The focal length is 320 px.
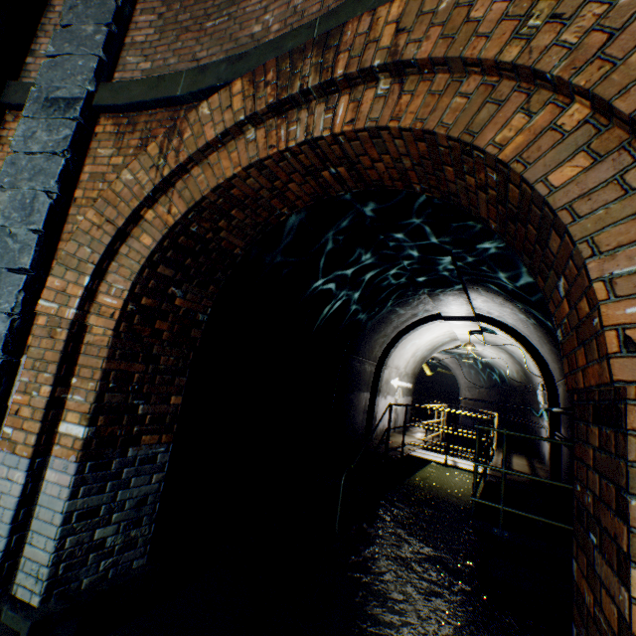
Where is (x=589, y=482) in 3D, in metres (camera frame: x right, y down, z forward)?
(1.17, 0.71, 1.37)

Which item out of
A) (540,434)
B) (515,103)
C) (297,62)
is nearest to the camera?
(515,103)

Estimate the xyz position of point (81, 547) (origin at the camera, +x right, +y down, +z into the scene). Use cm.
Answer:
(-192, 186, 259)

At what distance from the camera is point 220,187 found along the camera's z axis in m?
2.69

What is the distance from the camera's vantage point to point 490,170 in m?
1.62

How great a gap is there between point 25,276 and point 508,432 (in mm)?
5730

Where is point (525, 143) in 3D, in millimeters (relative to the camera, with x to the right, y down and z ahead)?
(911, -766, 1397)

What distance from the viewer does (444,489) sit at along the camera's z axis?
9.00 meters

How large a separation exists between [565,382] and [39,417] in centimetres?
370

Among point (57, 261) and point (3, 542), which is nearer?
point (3, 542)

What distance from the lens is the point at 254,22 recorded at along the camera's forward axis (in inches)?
115

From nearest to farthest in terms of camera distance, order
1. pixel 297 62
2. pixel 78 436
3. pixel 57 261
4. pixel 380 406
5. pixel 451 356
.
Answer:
pixel 297 62
pixel 78 436
pixel 57 261
pixel 380 406
pixel 451 356

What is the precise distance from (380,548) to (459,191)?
5.51 meters

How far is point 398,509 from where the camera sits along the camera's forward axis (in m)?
6.97

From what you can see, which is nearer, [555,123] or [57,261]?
[555,123]

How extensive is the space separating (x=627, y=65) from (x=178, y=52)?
12.3 ft

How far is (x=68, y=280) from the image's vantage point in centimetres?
274

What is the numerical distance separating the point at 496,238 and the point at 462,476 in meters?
9.53

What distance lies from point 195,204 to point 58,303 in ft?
4.73

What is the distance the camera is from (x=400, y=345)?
1039cm

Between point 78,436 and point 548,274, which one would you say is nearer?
point 548,274

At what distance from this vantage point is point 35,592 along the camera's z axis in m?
2.38

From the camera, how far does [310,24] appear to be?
238 cm
